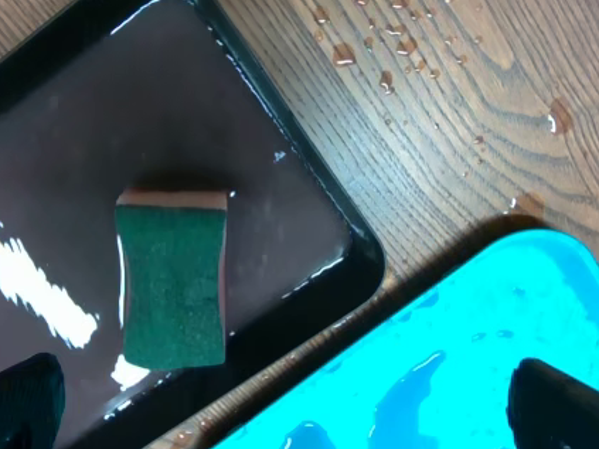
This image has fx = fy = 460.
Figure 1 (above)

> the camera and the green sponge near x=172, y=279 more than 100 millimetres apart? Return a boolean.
true
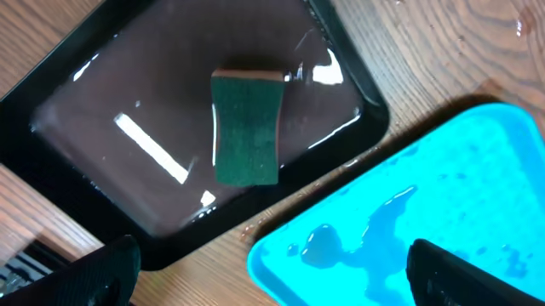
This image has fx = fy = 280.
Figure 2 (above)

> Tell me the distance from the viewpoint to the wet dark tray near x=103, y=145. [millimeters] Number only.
252
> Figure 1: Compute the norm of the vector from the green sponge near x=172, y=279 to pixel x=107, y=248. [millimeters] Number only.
50
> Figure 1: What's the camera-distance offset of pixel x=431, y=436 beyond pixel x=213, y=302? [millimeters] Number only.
84
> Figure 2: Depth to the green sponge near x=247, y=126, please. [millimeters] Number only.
213
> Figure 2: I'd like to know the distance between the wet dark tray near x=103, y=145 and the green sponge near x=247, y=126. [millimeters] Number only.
142
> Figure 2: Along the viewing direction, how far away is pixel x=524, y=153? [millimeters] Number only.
253
